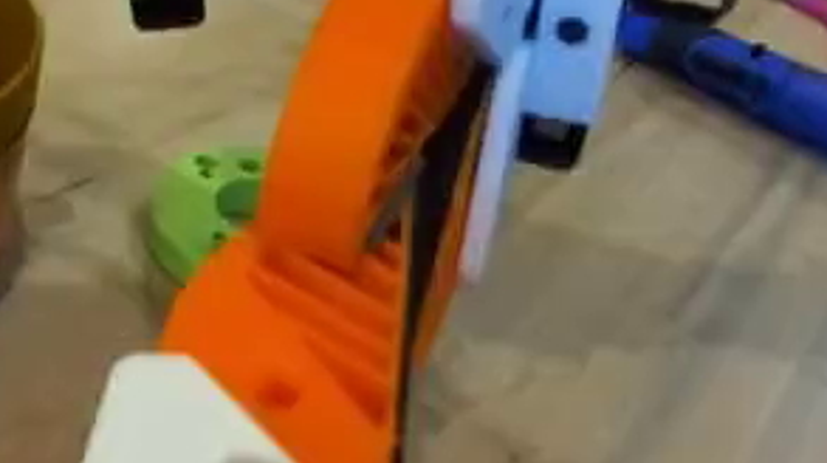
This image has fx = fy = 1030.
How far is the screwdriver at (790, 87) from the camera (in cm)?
62.4
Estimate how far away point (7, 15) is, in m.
0.350
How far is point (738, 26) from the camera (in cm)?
80.8
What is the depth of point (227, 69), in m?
0.538
